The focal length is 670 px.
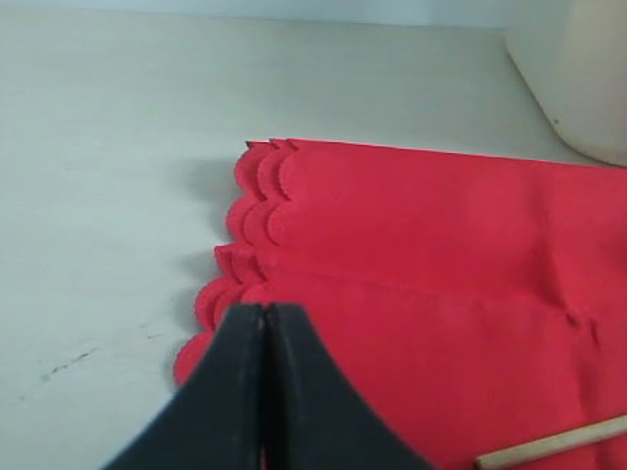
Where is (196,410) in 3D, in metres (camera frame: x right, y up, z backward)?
(-0.014, -0.021, -0.082)

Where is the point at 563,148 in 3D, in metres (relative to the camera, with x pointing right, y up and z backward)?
(0.178, 0.063, -0.495)

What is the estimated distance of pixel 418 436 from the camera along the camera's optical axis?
1.000 feet

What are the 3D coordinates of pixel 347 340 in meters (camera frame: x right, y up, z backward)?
(0.017, -0.052, -0.342)

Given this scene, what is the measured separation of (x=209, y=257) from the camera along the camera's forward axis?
0.39m

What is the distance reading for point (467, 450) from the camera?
0.30 metres

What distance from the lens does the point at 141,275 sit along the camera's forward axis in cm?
37.8

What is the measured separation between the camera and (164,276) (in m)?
0.38

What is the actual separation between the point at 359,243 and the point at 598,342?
12.8 cm

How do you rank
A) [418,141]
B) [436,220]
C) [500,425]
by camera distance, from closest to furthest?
[500,425] → [436,220] → [418,141]

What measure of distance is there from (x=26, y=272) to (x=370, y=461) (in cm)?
34.6

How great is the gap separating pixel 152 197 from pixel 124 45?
239mm

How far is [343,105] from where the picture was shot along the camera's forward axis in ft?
1.74

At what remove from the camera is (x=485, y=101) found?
540 mm

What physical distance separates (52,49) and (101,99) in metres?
0.11

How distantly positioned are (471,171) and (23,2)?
50.6cm

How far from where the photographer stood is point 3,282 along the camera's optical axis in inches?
14.54

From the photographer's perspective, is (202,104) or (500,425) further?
(202,104)

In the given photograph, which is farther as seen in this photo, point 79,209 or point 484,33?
point 484,33

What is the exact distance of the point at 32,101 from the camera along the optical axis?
0.52 meters

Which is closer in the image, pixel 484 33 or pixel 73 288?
pixel 73 288

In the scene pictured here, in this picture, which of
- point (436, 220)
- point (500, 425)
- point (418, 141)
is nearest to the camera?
point (500, 425)

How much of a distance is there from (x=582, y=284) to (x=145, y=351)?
0.23m
